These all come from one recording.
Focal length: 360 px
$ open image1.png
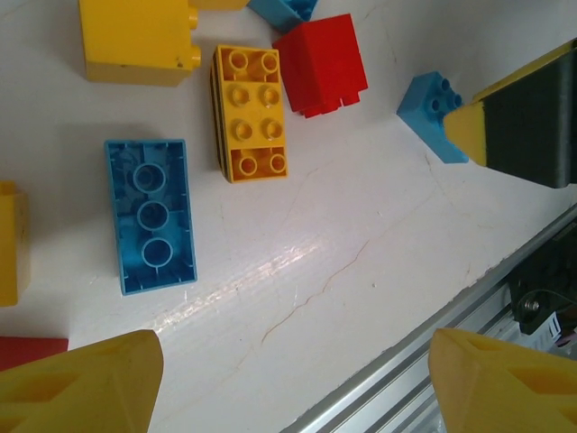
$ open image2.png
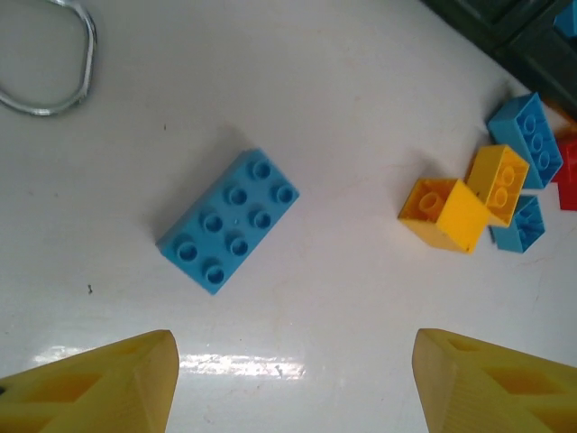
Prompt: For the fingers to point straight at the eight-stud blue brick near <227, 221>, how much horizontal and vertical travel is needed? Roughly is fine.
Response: 1 in left, 0 in up

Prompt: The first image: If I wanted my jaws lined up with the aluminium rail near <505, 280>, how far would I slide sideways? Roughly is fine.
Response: 8 in right

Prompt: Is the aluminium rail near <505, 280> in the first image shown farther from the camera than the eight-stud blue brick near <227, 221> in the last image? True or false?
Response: True

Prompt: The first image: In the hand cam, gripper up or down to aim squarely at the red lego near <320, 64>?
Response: Up

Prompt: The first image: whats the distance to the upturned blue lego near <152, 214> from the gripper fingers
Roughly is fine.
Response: 4 in

